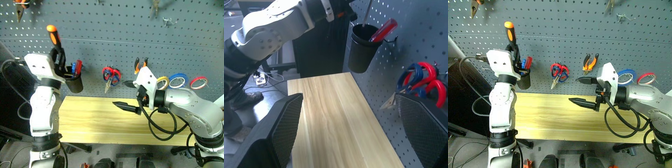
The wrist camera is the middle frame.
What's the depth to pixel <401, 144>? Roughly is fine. 36 centimetres
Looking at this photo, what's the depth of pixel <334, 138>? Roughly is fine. 42 centimetres
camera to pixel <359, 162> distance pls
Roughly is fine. 37 centimetres
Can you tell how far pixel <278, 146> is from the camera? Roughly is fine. 6 centimetres
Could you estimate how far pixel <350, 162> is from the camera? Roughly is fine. 37 centimetres
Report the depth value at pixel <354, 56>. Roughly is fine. 36 centimetres
